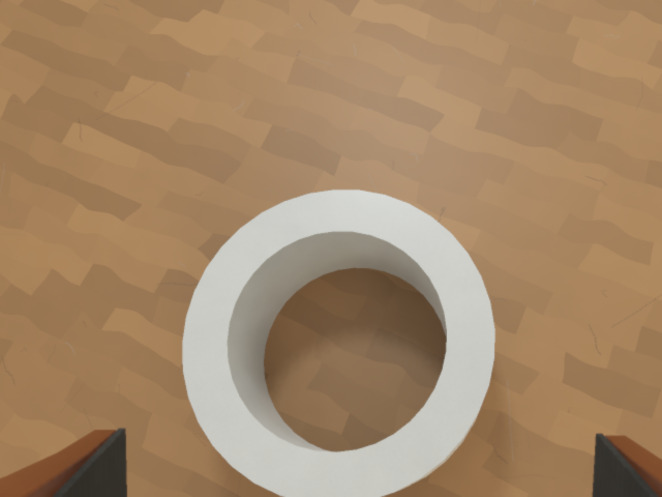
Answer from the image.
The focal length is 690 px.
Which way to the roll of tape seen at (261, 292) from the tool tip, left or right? left
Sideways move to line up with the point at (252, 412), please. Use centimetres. 3.8 to the left
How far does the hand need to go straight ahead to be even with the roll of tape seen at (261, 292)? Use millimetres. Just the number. 136
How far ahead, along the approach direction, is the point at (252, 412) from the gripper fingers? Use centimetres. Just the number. 10.6
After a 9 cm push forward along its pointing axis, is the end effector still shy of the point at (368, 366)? Yes.
